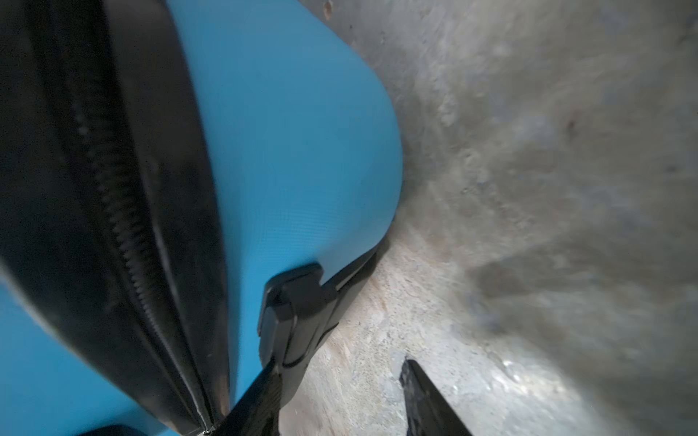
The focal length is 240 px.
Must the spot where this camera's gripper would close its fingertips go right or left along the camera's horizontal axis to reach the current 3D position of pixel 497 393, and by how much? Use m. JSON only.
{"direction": "right", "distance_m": 0.067}

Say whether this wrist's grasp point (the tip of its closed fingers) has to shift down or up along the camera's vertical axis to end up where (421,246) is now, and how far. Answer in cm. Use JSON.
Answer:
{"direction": "up", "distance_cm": 4.5}

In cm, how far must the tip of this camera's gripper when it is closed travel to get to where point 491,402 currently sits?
6.9

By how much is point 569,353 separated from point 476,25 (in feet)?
0.344

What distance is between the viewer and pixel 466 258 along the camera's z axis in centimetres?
10.0

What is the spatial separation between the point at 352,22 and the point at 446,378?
0.178 metres

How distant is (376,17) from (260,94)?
9.4cm

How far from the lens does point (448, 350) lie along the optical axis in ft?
0.382

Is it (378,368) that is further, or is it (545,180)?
(378,368)

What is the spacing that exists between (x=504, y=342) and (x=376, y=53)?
13.3 centimetres

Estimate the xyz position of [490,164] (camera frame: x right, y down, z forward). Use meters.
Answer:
(0.055, -0.023, 0.087)

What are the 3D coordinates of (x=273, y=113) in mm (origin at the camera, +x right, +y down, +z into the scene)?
(-16, -28, 61)

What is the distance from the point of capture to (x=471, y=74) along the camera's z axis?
0.087m

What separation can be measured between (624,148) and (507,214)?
0.030 m

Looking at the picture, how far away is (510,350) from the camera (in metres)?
0.092

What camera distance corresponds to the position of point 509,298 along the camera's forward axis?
0.089 meters

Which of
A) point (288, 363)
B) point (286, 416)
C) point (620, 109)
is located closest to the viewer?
point (620, 109)

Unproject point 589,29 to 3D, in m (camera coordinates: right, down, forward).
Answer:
(0.064, -0.049, 0.062)

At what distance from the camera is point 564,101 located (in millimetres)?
68

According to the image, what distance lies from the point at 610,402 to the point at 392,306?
8.8cm

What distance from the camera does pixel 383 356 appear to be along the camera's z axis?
161mm

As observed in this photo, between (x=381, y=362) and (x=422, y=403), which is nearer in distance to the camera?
(x=422, y=403)

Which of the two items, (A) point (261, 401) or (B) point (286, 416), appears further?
(B) point (286, 416)

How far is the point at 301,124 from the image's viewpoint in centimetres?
6.6

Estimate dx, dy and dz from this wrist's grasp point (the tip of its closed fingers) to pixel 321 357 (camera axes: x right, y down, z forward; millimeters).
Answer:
(-14, 67, 155)

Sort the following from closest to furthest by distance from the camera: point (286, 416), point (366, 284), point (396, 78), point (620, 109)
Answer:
point (620, 109) < point (396, 78) < point (366, 284) < point (286, 416)

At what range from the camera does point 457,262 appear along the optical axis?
10.4 cm
